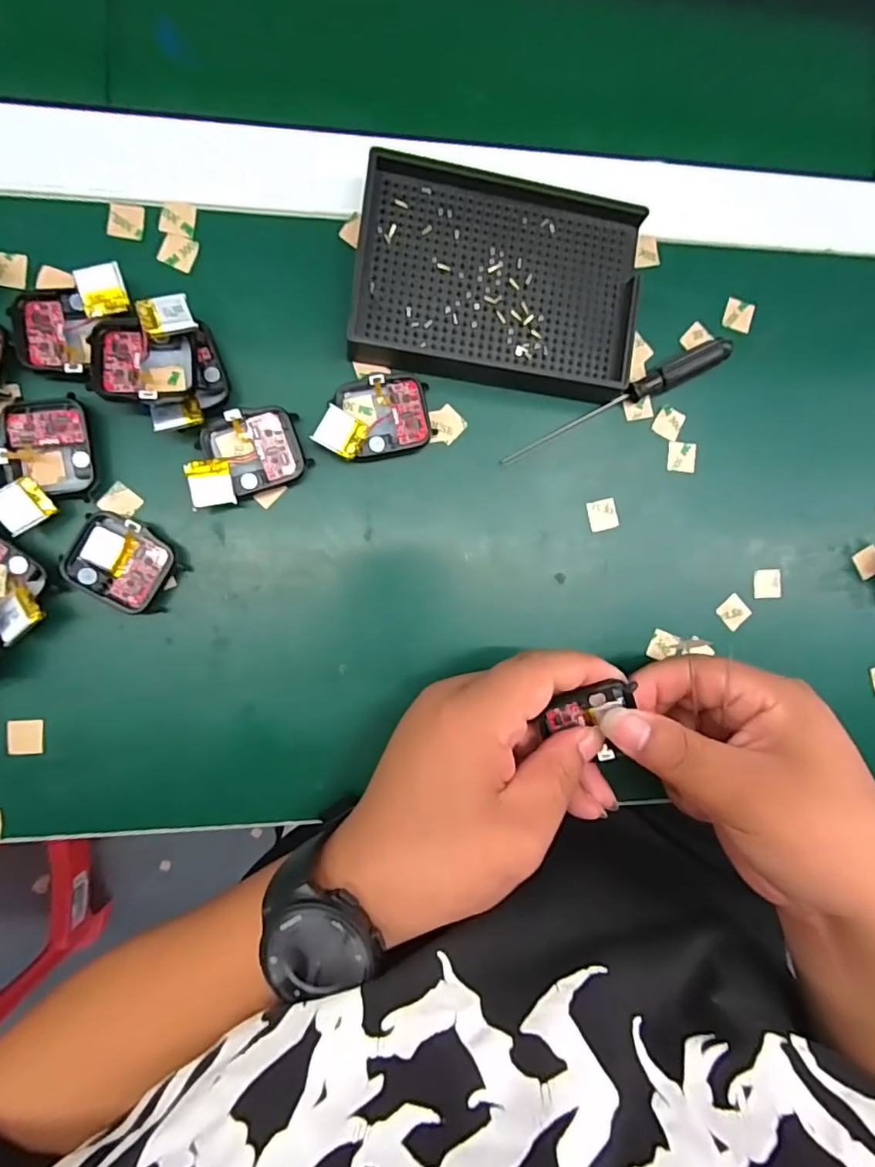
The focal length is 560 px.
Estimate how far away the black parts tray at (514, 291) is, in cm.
27.4
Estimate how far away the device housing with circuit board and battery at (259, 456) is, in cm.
26.3
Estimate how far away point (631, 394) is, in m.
0.279
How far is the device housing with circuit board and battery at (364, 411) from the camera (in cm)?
27.0
